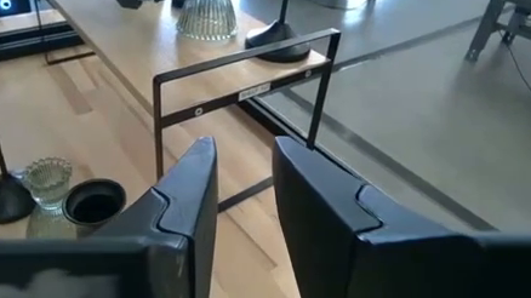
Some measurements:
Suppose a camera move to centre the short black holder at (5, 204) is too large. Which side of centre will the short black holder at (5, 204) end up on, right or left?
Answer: Right.
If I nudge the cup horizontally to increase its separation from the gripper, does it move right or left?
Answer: Left.
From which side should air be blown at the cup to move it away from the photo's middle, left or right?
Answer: Right.
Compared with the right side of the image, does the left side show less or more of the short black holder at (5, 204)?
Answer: More.
